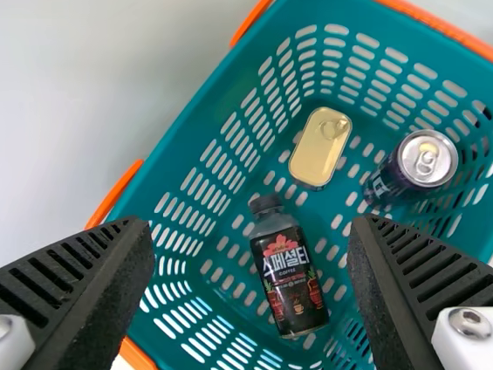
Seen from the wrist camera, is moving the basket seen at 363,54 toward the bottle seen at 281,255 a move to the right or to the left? left
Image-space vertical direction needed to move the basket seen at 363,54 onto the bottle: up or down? down
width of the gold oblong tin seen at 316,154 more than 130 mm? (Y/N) N
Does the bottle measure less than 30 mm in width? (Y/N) N
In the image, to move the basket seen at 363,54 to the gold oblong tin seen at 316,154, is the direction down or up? down
